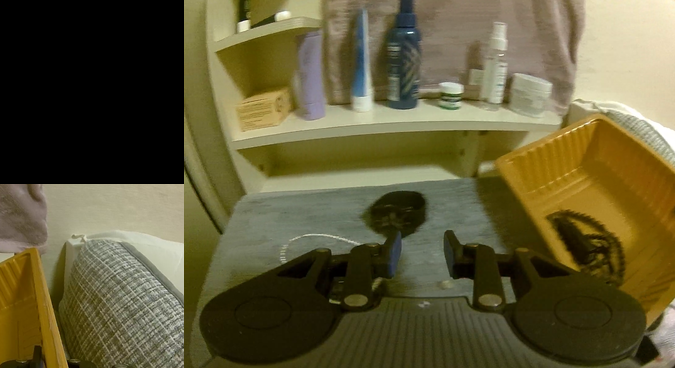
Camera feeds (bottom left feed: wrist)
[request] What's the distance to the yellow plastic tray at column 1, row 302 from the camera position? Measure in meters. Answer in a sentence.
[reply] In this image, the depth of the yellow plastic tray at column 1, row 302 is roughly 0.31 meters.
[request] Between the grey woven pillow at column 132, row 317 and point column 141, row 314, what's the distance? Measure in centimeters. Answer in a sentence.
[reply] Point column 141, row 314 lies at a distance from the grey woven pillow at column 132, row 317 of about 1 centimeter.
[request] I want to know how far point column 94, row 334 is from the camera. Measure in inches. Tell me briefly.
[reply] The depth of point column 94, row 334 is 10 inches.
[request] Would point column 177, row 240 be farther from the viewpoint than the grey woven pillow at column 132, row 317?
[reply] Yes
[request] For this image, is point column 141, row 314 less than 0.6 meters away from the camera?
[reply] Yes
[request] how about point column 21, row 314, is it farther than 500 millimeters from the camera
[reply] No
